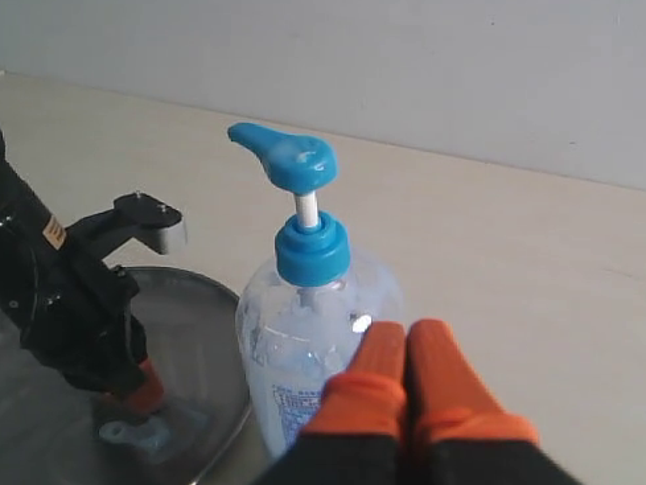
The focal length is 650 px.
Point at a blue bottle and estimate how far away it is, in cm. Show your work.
Position in the image: (309, 321)
Opposite edges: (243, 291), (398, 285)
Span in the image = sqrt((398 - 243)**2 + (291 - 285)**2) = 155 px
True span ~ 7.9 cm
Depth = focal length * true span / span in the image = 650 * 7.9 / 155 = 33.1 cm
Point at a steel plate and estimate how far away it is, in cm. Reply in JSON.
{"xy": [31, 455], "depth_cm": 45.8}
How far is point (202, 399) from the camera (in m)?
0.492
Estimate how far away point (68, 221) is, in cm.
68.4
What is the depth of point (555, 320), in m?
0.549
